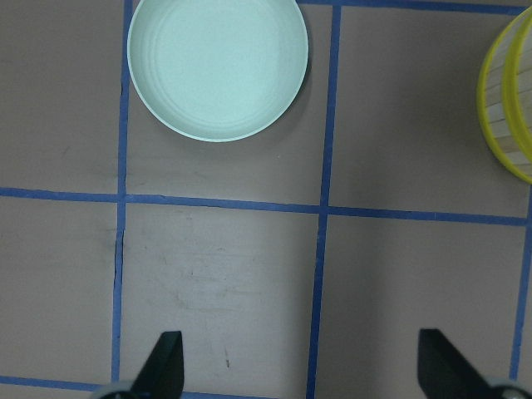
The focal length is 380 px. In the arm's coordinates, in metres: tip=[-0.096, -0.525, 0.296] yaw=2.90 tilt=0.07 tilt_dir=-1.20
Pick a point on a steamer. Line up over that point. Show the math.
Steamer: at (503, 100)
Spot straight below the gripper: (288, 236)
Offset right in the picture ≈ 0.218 m
Offset up in the picture ≈ 0.145 m
Picture right, in the arm's axes = (cos(yaw), sin(yaw)) = (cos(2.90), sin(2.90)) = (-0.971, 0.239)
Picture up, in the arm's axes = (-sin(yaw), cos(yaw)) = (-0.239, -0.971)
Move = offset right · picture right + offset up · picture up = 0.218 · (-0.971, 0.239) + 0.145 · (-0.239, -0.971) = (-0.246, -0.089) m
Goal = tip + move = (-0.096, -0.525) + (-0.246, -0.089) = (-0.342, -0.614) m
Distance to move = √((-0.246)² + (-0.089)²) = 0.262 m
Already lined up (within 0.02 m)? 0.262 ≥ 0.02, so no
